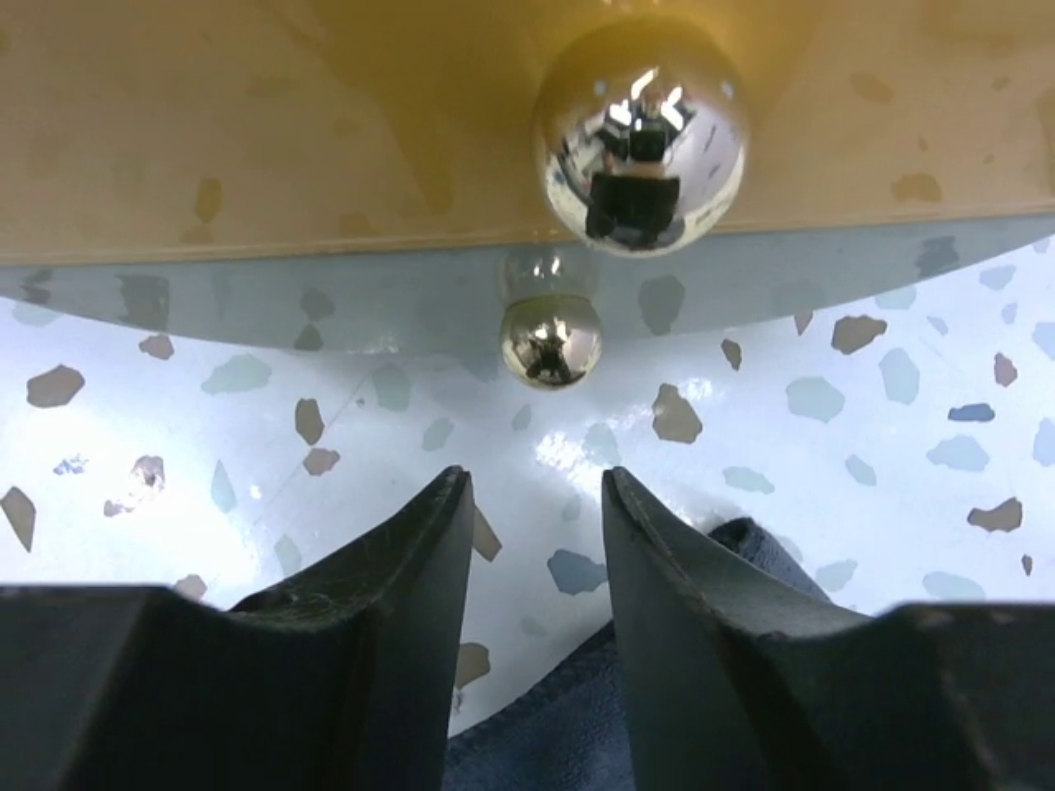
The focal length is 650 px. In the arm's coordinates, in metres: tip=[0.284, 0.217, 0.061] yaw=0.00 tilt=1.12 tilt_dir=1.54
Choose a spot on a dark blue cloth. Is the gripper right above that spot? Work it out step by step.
Dark blue cloth: at (562, 740)
Where the gripper would land: (526, 502)
Offset right in the picture ≈ 0.010 m
Offset up in the picture ≈ -0.064 m
Picture right, in the arm's axes = (cos(yaw), sin(yaw)) = (cos(0.00), sin(0.00)) = (1.000, 0.000)
Picture up, in the arm's axes = (-sin(yaw), cos(yaw)) = (0.000, 1.000)
Move = offset right × picture right + offset up × picture up = 0.010 × (1.000, 0.000) + (-0.064) × (0.000, 1.000) = (0.010, -0.064) m
New position = tip + move = (0.284, 0.217) + (0.010, -0.064) = (0.294, 0.153) m
Distance to move = √(0.010² + (-0.064)²) = 0.065 m
Lined up (within 0.02 m)? 0.065 ≥ 0.02, so no
